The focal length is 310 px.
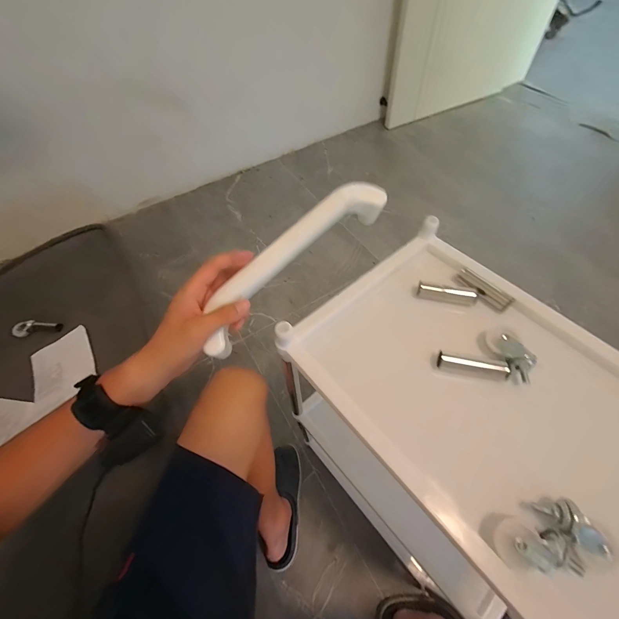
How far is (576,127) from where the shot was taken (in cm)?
156.7

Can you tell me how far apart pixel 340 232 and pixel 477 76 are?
125.0 cm

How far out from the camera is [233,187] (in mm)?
1583

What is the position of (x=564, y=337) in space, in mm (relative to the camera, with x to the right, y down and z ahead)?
(341, 38, 408)

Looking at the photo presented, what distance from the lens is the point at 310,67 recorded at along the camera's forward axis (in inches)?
56.90

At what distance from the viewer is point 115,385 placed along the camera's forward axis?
311 millimetres

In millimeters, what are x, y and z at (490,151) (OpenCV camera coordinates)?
(864, -755, 1458)

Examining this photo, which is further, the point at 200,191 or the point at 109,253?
the point at 200,191

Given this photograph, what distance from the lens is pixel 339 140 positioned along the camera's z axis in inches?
64.92

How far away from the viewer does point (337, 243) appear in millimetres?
1338

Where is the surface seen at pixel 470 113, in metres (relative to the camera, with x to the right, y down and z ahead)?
(0.880, -1.070, 1.666)

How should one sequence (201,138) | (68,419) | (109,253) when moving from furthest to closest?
(201,138) > (109,253) > (68,419)

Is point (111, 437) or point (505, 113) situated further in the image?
point (505, 113)

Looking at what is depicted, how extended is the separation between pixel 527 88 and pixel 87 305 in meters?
2.41

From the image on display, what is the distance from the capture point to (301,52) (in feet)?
4.49

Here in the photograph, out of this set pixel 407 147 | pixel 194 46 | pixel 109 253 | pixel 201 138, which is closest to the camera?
pixel 109 253

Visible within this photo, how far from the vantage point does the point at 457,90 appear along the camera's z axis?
166.7 centimetres

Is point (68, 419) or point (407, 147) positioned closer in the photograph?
point (68, 419)

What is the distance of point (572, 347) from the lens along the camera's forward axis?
40.4 centimetres

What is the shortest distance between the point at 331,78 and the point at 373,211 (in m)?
1.52

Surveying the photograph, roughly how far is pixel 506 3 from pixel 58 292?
7.189 ft

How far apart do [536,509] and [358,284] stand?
0.30m

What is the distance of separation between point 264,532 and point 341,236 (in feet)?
3.51
